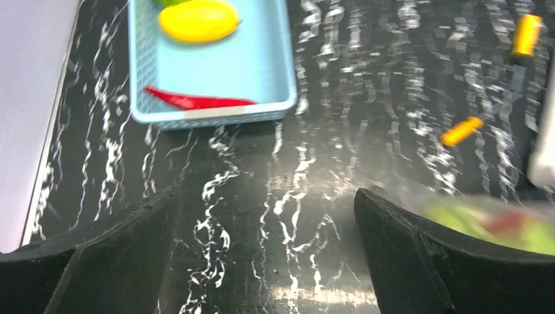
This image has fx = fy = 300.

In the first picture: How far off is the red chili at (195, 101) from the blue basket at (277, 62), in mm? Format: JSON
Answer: {"value_mm": 139}
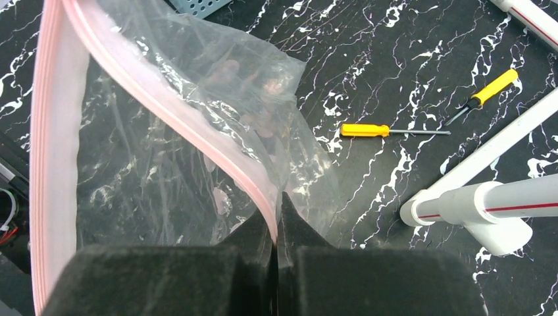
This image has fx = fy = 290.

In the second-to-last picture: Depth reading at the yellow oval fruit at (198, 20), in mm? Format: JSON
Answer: {"value_mm": 437}
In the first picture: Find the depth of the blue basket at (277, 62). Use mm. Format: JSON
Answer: {"value_mm": 456}
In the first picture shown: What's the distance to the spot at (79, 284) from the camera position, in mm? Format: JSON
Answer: {"value_mm": 71}
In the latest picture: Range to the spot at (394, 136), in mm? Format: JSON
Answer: {"value_mm": 422}
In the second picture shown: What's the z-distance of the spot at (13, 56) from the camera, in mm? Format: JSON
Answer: {"value_mm": 468}
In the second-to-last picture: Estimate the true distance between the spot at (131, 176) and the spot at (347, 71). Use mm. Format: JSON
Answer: {"value_mm": 376}
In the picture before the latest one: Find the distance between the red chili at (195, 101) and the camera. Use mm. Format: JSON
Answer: {"value_mm": 426}
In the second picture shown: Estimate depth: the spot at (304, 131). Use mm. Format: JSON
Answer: {"value_mm": 423}
